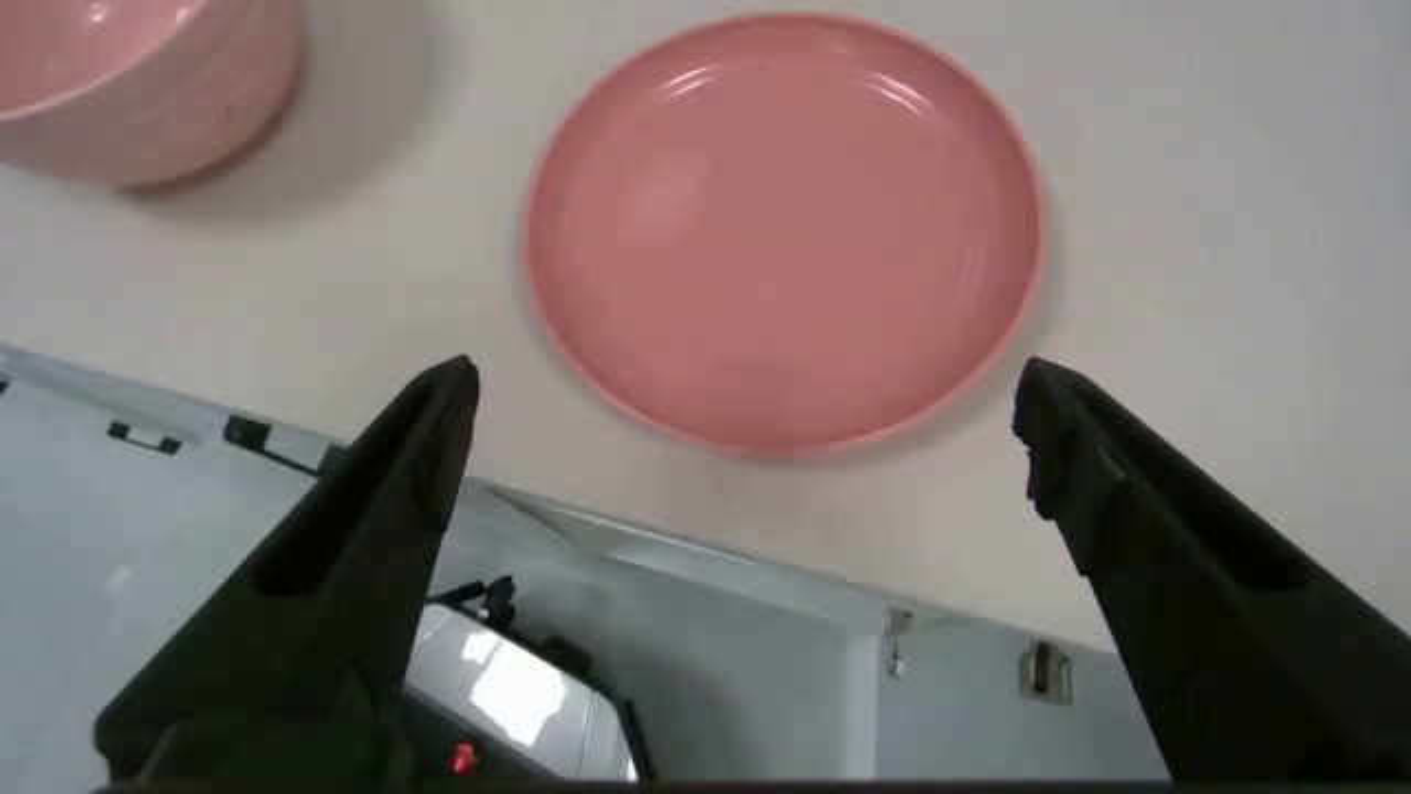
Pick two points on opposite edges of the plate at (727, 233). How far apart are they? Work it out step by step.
Physical size: about 16.8 cm
Endpoints: (528, 233), (1043, 233)
Size in pixels = 1043 - 528 = 515 px
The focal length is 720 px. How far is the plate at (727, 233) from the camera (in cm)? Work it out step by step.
Distance from the camera = focal length * physical size / size in pixels = 720 * 16.8 / 515 = 23.5 cm
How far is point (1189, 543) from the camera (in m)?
0.082
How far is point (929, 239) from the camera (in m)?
0.244
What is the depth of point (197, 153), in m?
0.258
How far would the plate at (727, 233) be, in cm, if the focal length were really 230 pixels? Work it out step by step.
Distance from the camera = focal length * physical size / size in pixels = 230 * 16.8 / 515 = 7.5 cm
